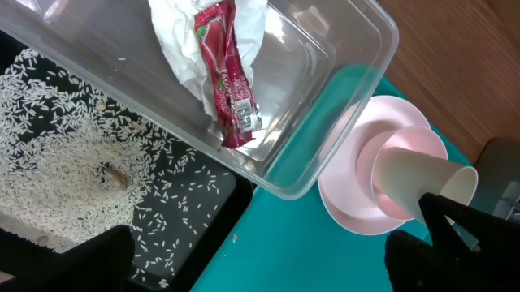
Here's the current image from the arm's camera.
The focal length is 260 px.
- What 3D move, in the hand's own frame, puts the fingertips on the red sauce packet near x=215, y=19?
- 4.2 centimeters to the left, 7.1 centimeters up and 20.0 centimeters forward
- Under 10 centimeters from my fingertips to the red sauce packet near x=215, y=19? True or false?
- False
